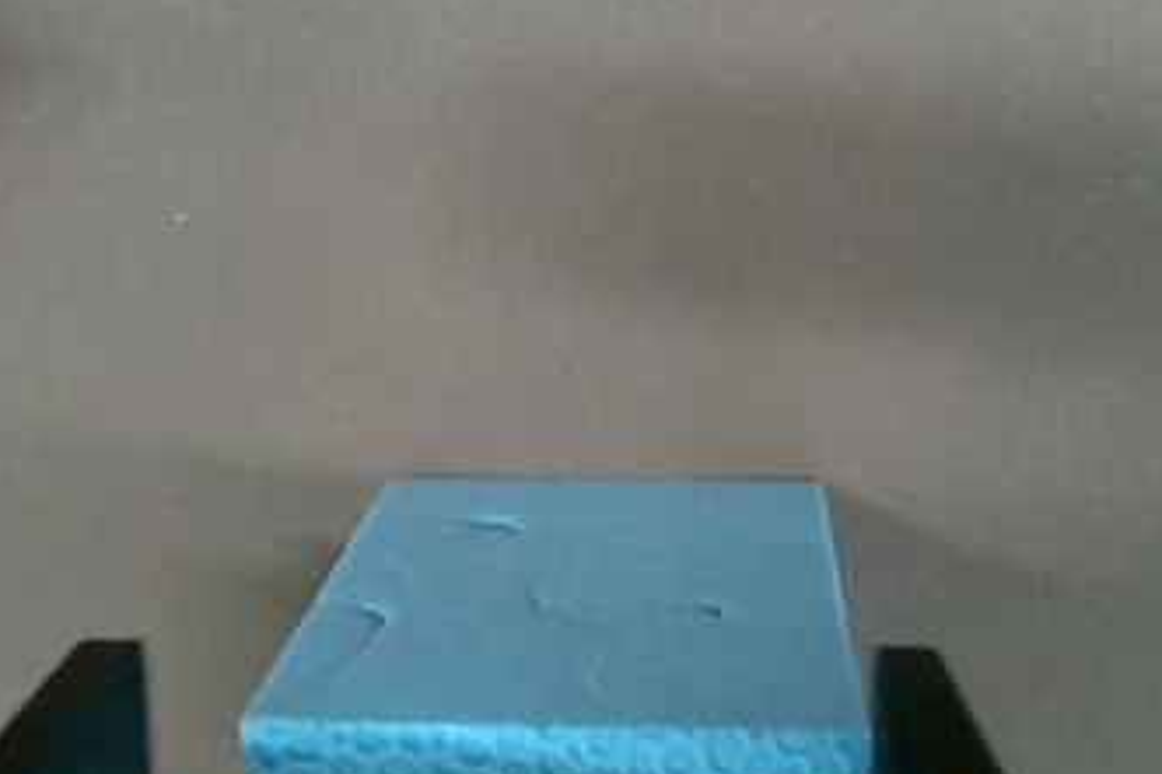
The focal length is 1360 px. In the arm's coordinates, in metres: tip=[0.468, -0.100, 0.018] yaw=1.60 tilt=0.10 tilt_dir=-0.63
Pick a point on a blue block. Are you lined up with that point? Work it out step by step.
Blue block: at (565, 772)
Where the gripper would land: (507, 734)
Offset right in the image ≈ 0.010 m
Offset up in the image ≈ 0.017 m (measured in the arm's xy plane; from this camera angle, the point appears below the landing spot)
Image right, in the arm's axes = (cos(yaw), sin(yaw)) = (cos(1.60), sin(1.60)) = (-0.029, 1.000)
Image up, in the arm's axes = (-sin(yaw), cos(yaw)) = (-1.000, -0.029)
Move = offset right * image right + offset up * image up = 0.010 * (-0.029, 1.000) + 0.017 * (-1.000, -0.029) = (-0.017, 0.010) m
Goal = tip + move = (0.468, -0.100) + (-0.017, 0.010) = (0.451, -0.090) m
Distance to move = sqrt((-0.017)^2 + 0.010^2) = 0.01972 m
Lined up (within 0.02 m)? 0.01972 < 0.02, so yes
